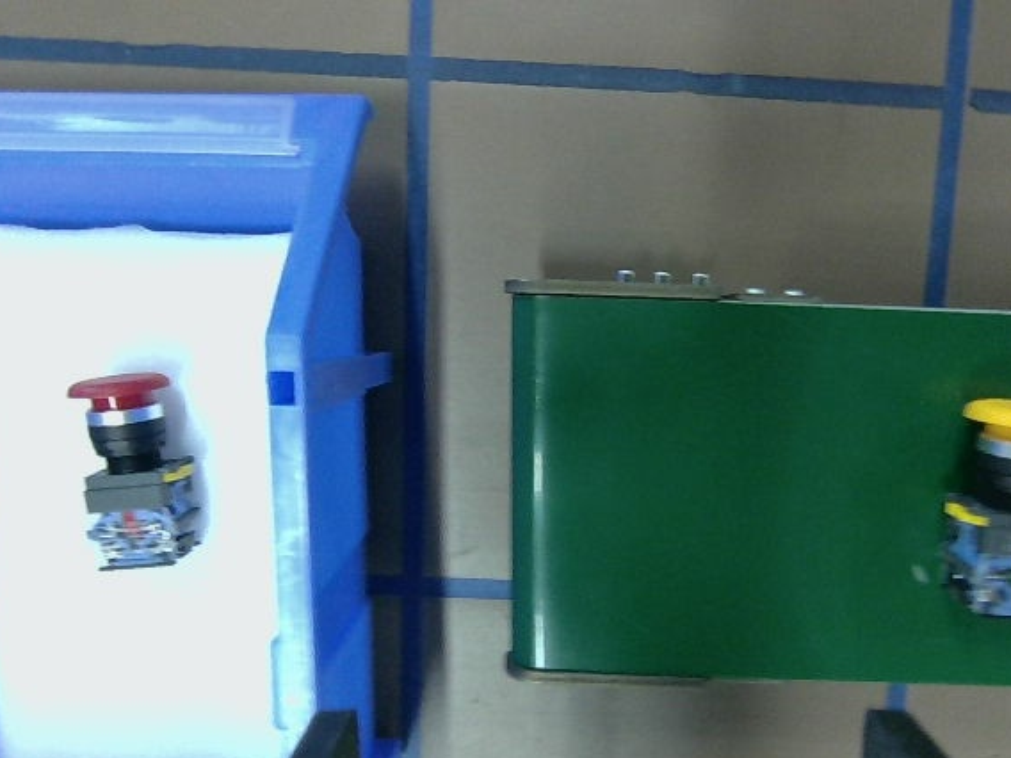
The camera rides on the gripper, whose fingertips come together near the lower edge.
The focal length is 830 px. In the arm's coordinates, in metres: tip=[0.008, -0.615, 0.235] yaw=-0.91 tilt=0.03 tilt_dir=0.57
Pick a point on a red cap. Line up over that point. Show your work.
Red cap: at (120, 390)
Where the gripper would land: (588, 540)
Offset right in the image ≈ -0.184 m
Offset up in the image ≈ 0.063 m
Image right, in the arm's axes = (cos(yaw), sin(yaw)) = (cos(-0.91), sin(-0.91)) = (0.614, -0.790)
Image up, in the arm's axes = (-sin(yaw), cos(yaw)) = (0.790, 0.614)
Move = offset right × image right + offset up × image up = -0.184 × (0.614, -0.790) + 0.063 × (0.790, 0.614) = (-0.063, 0.184) m
Goal = tip + move = (0.008, -0.615) + (-0.063, 0.184) = (-0.055, -0.431) m
Length of the move = √((-0.063)² + 0.184²) = 0.194 m
Lined up to begin with (within 0.02 m)? 0.194 ≥ 0.02, so no
